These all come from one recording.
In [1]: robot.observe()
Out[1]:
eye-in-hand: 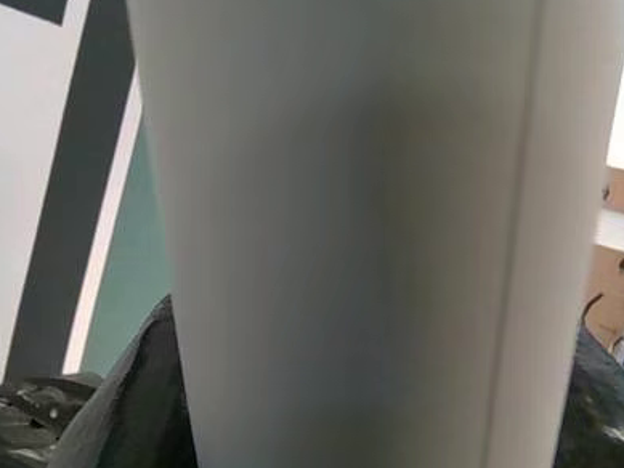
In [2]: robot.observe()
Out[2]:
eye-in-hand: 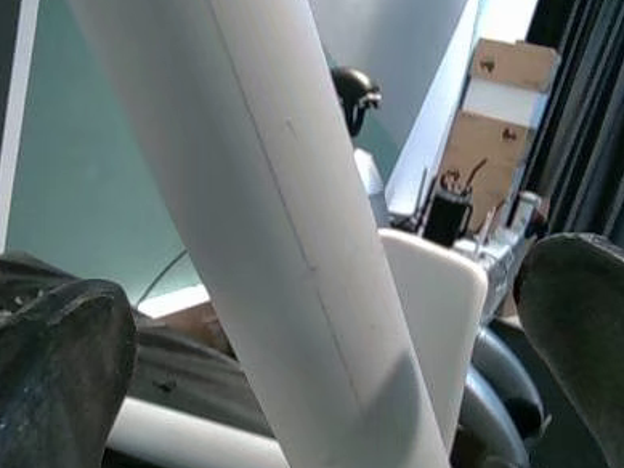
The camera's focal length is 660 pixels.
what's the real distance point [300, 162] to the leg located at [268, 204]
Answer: 0.7 centimeters.
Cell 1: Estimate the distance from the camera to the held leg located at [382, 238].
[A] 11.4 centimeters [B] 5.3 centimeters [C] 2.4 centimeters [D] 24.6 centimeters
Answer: [B]
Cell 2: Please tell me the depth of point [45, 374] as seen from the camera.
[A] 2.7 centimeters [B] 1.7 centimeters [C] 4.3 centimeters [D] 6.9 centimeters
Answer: [D]
